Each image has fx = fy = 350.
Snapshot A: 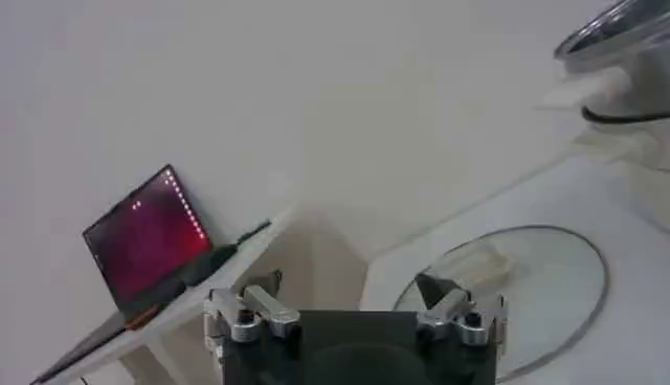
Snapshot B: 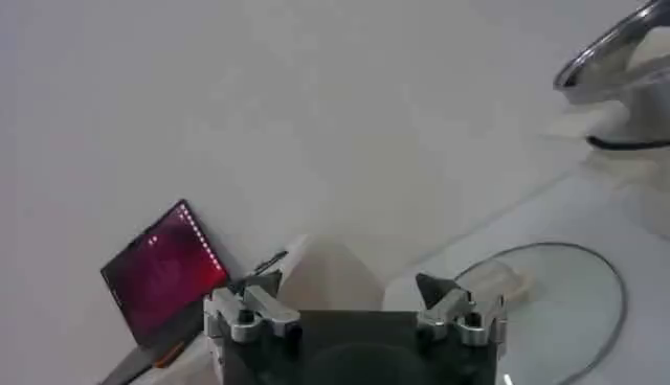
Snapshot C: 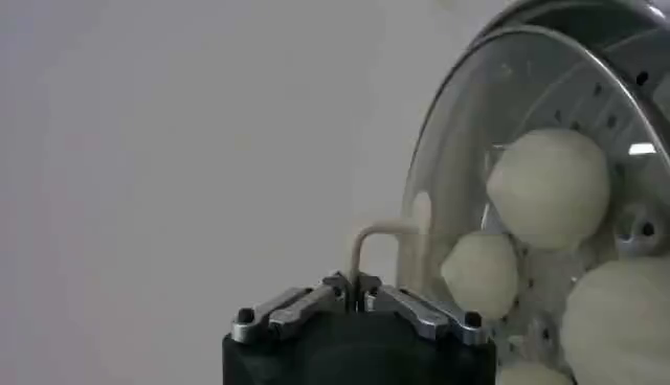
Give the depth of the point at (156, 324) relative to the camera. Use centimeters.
50.3 cm.
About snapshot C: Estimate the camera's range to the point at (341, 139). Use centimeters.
50.7 cm.
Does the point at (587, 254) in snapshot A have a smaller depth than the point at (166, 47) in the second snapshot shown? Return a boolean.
True
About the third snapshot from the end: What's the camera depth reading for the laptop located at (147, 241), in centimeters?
91.9 cm.
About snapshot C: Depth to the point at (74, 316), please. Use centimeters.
49.6 cm.
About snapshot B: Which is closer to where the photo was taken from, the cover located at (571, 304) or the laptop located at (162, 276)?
The cover.
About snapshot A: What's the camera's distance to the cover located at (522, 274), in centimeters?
44.7 cm.
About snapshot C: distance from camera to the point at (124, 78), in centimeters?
48.8 cm.
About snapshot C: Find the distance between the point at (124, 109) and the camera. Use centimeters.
48.9 cm.
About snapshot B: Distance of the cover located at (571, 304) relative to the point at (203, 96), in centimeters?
77.4 cm.
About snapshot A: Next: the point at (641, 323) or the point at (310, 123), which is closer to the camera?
The point at (641, 323).
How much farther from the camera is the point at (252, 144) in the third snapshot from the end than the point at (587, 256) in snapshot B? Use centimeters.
33.3 cm.
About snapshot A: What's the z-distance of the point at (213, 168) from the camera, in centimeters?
83.5 cm.
